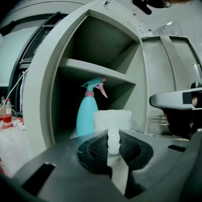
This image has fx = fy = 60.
Depth estimate for the door near (160, 75), please. (Unit: millimeters) Roughly is fine. Use a full sentence.
Answer:
The camera's distance to the door near (160, 75) comes out to 132 millimetres.
Work out how far the single shelf near (99, 71) is from the camera's viewpoint. (Unit: millimeters) Roughly is fine. Use a full sentence.
Answer:
The single shelf near (99, 71) lies at roughly 155 millimetres from the camera.
Tell which is farther away: the surface at (136, 126) or the surface at (145, 100). Use a full sentence.
Answer:
In this photo, of the surface at (136, 126) and the surface at (145, 100), the more distant one is the surface at (136, 126).
Work out how far the surface at (122, 113) is from the camera's viewpoint. (Unit: millimeters) Roughly is fine. Use a full sentence.
Answer:
The estimated depth of the surface at (122, 113) from the camera is 112 millimetres.
Would you say the surface at (129, 52) is behind the surface at (155, 90), depth-wise, from the camera's view? Reply YES or NO.
Answer:
YES
How far is the surface at (152, 86) from me, looking through this camera? (Unit: millimeters) Roughly is fine. Use a full sentence.
Answer:
The distance from the camera to the surface at (152, 86) is 154 millimetres.
I'm wondering how far the door near (160, 75) is from the single shelf near (99, 71). (Unit: millimeters) Roughly is fine. Reply in plain English.
Answer:
Straight-line distance, the single shelf near (99, 71) to the door near (160, 75): 204 millimetres.
